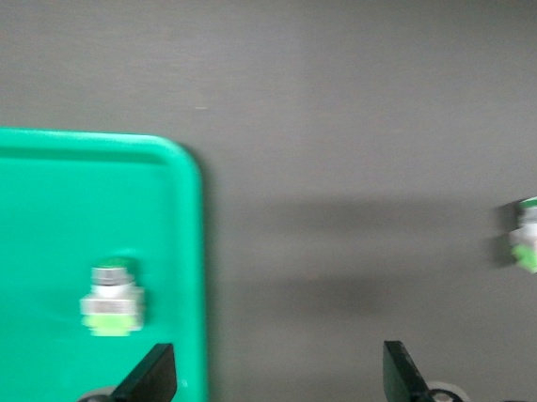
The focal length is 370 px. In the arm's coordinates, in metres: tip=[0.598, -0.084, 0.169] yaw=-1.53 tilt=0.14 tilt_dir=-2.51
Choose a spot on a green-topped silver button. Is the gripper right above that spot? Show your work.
Green-topped silver button: pixel (112, 299)
Spot straight below the gripper: (277, 258)
Offset right in the image ≈ -0.138 m
Offset up in the image ≈ -0.021 m
Image right, in the arm's axes = (cos(yaw), sin(yaw)) = (cos(-1.53), sin(-1.53)) = (0.041, -0.999)
Image up, in the arm's axes = (-sin(yaw), cos(yaw)) = (0.999, 0.041)
Move = offset right × image right + offset up × image up = -0.138 × (0.041, -0.999) + (-0.021) × (0.999, 0.041) = (-0.027, 0.137) m
Target = tip + move = (0.598, -0.084) + (-0.027, 0.137) = (0.571, 0.053) m
Distance to move = √((-0.027)² + 0.137²) = 0.140 m
Lined up (within 0.02 m)? 0.140 ≥ 0.02, so no
